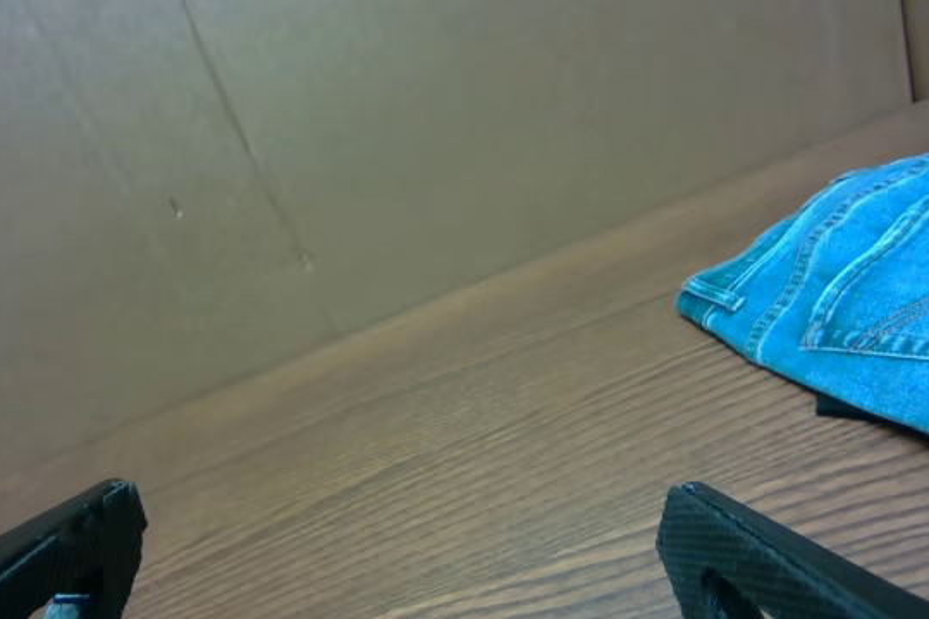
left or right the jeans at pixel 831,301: right
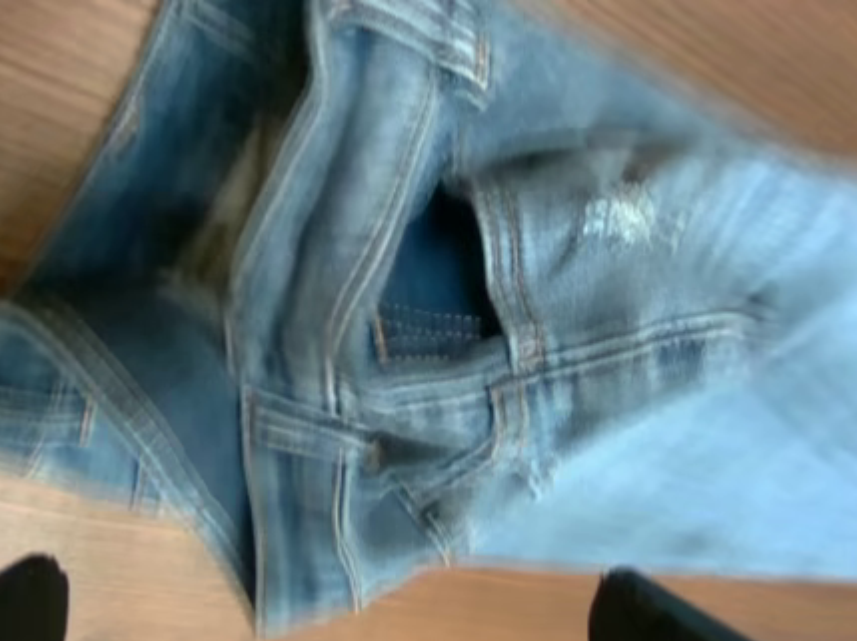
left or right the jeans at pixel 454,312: right
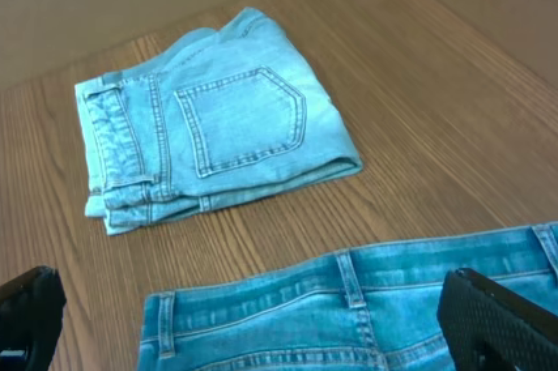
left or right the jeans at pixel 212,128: left
